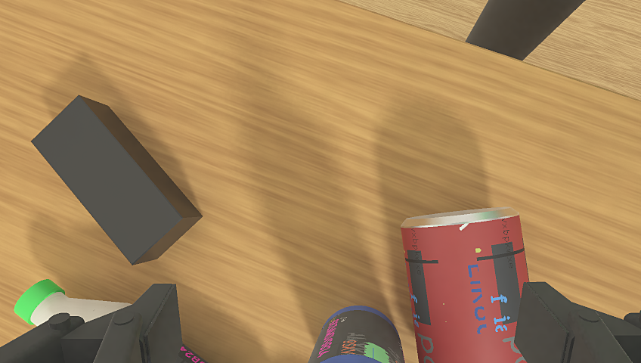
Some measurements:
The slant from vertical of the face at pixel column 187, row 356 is 2 deg.
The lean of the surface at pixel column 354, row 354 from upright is 1 deg.
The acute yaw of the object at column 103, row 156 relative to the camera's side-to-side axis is 48 deg.
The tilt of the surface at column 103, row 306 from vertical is 10 deg.
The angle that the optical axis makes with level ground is 83 deg.
